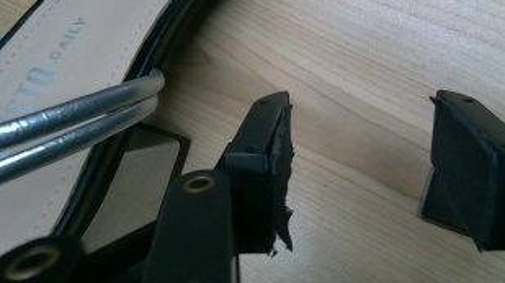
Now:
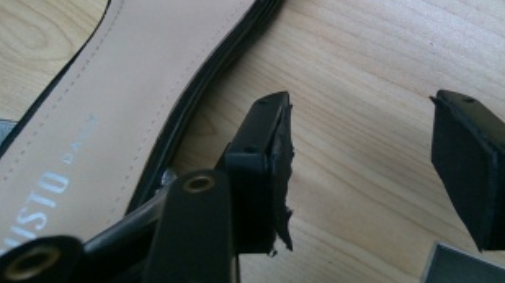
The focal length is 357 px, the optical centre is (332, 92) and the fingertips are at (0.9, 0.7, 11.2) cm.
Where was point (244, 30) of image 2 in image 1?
out of view
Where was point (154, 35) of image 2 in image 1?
out of view
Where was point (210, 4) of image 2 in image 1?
out of view
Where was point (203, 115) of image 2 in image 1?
[196, 43]
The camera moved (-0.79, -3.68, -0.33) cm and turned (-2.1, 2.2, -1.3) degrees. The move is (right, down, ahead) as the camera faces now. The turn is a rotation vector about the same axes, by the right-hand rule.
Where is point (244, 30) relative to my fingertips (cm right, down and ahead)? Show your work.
In image 1: out of view, so can't triangulate
Depth ~ 13.6 cm
Right of the camera = (x - centre x) * depth / focal length = (244 - 332) * 13.6 / 357 = -3.4 cm
Down from the camera = (y - centre y) * depth / focal length = (30 - 92) * 13.6 / 357 = -2.4 cm
From the fingertips = (right, down, depth) - fingertips = (-3.4, -2.4, 13.6) - (0.9, 0.7, 11.2) = (-4.3, -3.1, 2.4) cm
Would the fingertips close on that exact spot? no
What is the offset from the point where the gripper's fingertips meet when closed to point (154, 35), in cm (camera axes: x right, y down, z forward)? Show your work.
In image 1: out of view, so can't triangulate
Depth ~ 13.0 cm
Right of the camera = (x - centre x) * depth / focal length = (154 - 332) * 13.0 / 357 = -6.5 cm
Down from the camera = (y - centre y) * depth / focal length = (35 - 92) * 13.0 / 357 = -2.1 cm
From the fingertips = (right, down, depth) - fingertips = (-6.5, -2.1, 13.0) - (0.9, 0.7, 11.2) = (-7.4, -2.8, 1.8) cm
Would the fingertips close on that exact spot? no
